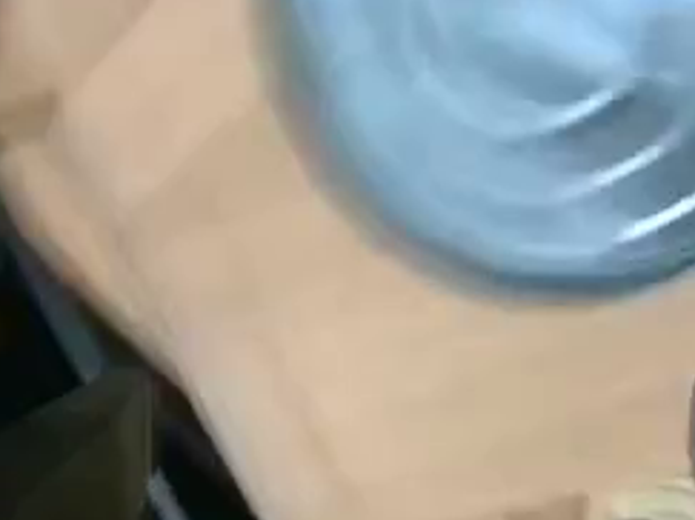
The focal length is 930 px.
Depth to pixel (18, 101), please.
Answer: 64.8 cm
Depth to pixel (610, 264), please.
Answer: 12.9 cm
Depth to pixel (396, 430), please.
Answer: 30.7 cm
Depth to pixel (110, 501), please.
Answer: 8.9 cm
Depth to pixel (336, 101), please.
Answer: 14.7 cm
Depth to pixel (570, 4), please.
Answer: 12.3 cm
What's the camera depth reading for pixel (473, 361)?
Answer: 27.7 cm
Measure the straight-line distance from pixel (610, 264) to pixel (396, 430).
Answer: 18.8 cm
